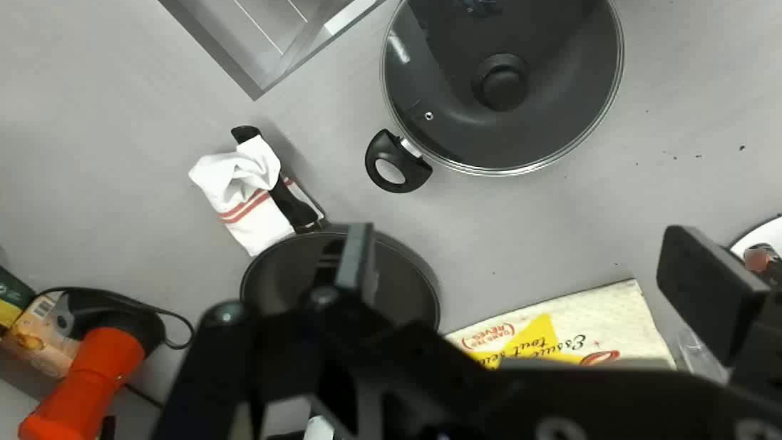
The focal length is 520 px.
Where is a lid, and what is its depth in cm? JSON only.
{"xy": [503, 57], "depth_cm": 49.6}
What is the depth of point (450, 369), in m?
0.086
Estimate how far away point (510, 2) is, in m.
0.503
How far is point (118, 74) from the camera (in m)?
0.689
